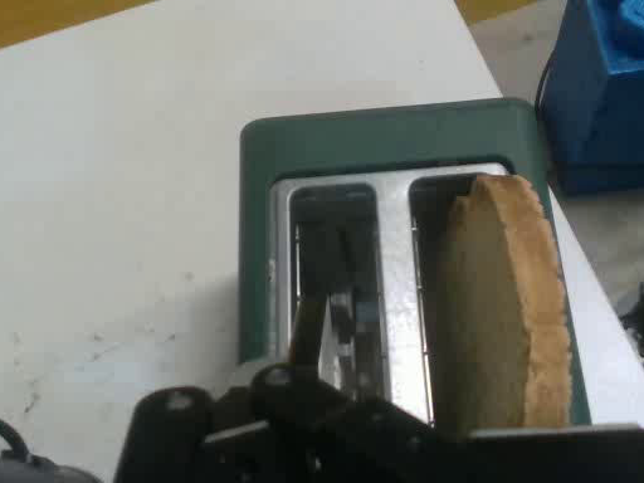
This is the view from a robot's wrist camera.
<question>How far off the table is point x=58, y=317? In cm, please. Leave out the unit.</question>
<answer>0.0</answer>
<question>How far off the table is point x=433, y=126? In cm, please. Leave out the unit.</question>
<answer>16.0</answer>
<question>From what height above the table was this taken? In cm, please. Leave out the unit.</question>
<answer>43.6</answer>
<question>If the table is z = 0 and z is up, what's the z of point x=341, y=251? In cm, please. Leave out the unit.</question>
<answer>9.2</answer>
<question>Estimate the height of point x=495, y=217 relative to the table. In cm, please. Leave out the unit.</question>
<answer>20.1</answer>
